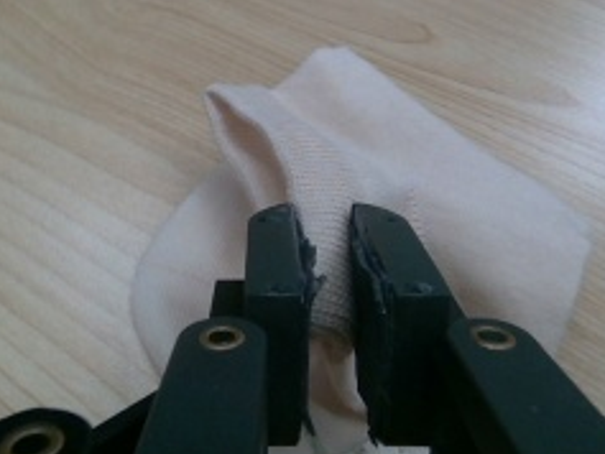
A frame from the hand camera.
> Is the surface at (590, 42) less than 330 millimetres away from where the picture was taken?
Yes
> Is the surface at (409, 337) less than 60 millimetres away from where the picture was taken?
No
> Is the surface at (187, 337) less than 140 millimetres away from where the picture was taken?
Yes
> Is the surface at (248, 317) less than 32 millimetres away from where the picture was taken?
No
